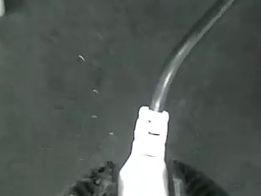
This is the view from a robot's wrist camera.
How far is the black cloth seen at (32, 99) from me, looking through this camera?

Its depth is about 19.9 centimetres.

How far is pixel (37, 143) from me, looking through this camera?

Its depth is about 21.0 centimetres.

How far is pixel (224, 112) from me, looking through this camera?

Its depth is about 18.8 centimetres.

